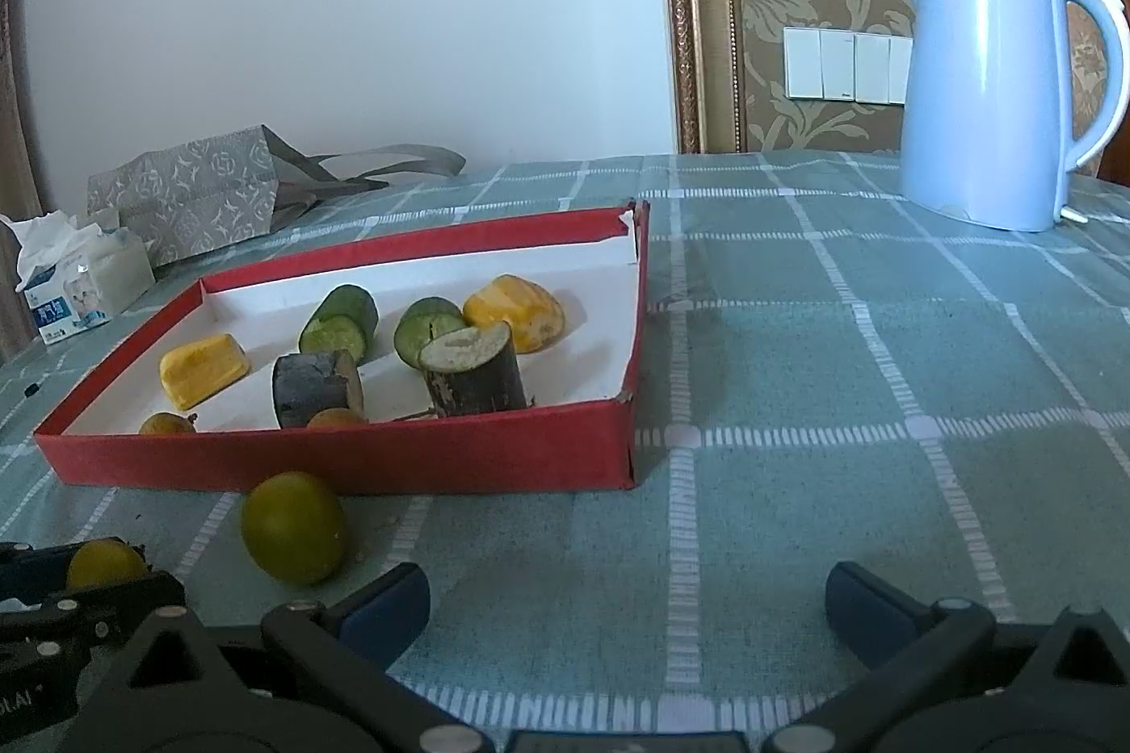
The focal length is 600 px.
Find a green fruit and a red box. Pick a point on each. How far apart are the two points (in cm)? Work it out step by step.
Green fruit: pixel (432, 316), depth ≈ 24.6 cm
Red box: pixel (575, 444), depth ≈ 17.8 cm
Difference in the image plane ≈ 8.5 cm
Depth difference = 24.6 − 17.8 = 6.8 cm
Distance = √(difference in the image plane² + depth difference²) = √(8.5² + 6.8²) = 10.9 cm
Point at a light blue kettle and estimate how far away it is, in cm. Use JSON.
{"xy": [989, 148], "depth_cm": 36.2}
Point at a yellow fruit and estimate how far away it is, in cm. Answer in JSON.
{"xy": [292, 520], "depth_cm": 15.5}
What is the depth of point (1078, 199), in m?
0.462
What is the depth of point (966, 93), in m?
0.355
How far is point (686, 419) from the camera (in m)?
0.221
